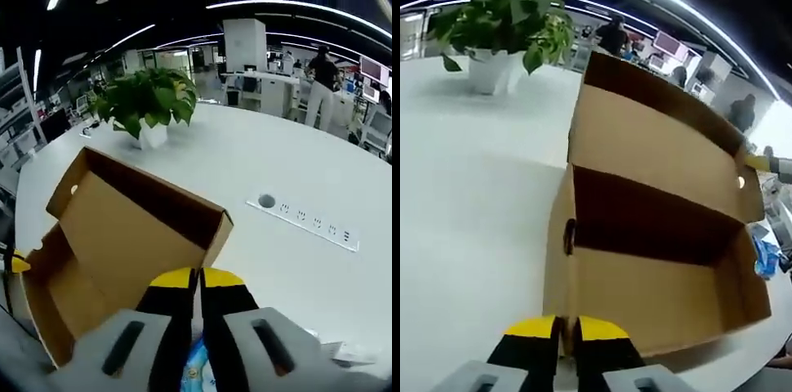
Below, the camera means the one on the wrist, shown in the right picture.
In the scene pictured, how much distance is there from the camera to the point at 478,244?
7.30 inches

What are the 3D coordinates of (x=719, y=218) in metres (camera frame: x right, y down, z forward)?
(0.159, 0.023, 0.229)

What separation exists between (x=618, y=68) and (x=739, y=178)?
25.8 cm

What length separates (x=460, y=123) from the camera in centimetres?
31.0

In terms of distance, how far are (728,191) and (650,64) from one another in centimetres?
332.7

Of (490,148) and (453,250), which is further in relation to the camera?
(490,148)

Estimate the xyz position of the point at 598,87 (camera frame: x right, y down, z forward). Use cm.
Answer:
(0.8, -14.3, 24.4)

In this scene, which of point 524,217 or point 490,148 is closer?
point 524,217

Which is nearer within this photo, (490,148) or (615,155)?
(615,155)

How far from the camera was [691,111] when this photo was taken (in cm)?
27.3

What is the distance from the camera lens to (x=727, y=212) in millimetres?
243

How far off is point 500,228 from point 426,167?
0.158 metres

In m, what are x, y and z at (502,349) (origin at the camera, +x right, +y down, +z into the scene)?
(-0.037, 0.062, 0.060)

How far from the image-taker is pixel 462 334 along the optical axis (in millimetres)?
120

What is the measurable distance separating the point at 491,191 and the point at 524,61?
281 millimetres

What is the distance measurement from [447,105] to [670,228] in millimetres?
489

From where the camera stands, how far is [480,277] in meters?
0.165

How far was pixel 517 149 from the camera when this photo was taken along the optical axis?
313mm

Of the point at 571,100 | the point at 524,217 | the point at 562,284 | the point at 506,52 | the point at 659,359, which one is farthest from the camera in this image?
the point at 571,100

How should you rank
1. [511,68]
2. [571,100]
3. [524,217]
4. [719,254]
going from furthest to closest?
1. [571,100]
2. [511,68]
3. [719,254]
4. [524,217]

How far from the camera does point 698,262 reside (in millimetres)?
253

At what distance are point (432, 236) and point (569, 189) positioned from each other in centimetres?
16.2

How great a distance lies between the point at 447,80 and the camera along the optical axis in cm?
43.5
